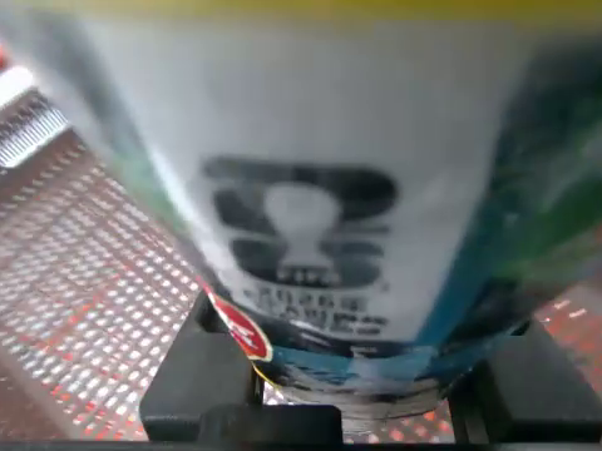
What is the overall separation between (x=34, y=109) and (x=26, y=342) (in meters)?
0.193

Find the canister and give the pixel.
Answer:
(351, 188)

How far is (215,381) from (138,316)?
0.900ft

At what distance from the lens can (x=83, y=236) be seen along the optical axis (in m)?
0.368

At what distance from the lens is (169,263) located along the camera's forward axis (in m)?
0.343

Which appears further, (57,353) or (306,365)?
(57,353)

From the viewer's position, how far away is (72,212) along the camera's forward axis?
38.1 cm

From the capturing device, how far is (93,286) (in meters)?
0.342

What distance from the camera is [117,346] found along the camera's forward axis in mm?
315

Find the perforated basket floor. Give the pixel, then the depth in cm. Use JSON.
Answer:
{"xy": [52, 262], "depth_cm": 35.9}

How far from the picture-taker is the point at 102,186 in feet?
1.283

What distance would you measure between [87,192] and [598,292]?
42.4cm

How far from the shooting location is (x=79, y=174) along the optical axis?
1.310 ft

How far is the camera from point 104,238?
0.365 metres

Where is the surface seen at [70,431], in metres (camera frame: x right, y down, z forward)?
(-0.158, 0.142, 0.287)

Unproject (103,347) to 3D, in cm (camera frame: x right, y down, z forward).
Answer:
(-14.9, 9.2, 31.6)

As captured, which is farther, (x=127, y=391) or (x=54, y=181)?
(x=54, y=181)

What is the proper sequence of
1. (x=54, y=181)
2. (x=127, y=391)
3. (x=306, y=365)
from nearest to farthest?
(x=306, y=365), (x=127, y=391), (x=54, y=181)

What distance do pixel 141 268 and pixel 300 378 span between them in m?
0.300
